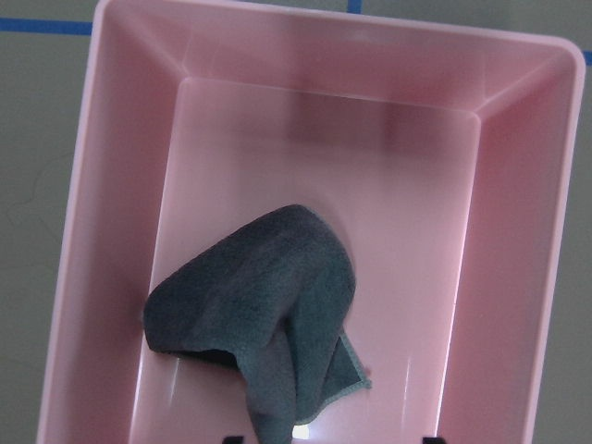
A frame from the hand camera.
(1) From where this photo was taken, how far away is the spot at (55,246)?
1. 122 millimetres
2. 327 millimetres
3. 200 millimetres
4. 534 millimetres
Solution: 2.
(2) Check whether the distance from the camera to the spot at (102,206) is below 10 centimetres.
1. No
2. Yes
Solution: 1.
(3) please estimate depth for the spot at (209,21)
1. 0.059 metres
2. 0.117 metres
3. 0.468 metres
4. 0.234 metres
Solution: 4.
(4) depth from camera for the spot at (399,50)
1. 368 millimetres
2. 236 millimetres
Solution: 2.
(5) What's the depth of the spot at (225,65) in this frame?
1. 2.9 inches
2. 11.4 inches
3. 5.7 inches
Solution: 2.
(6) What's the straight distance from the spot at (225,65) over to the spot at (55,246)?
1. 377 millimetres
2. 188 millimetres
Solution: 2.
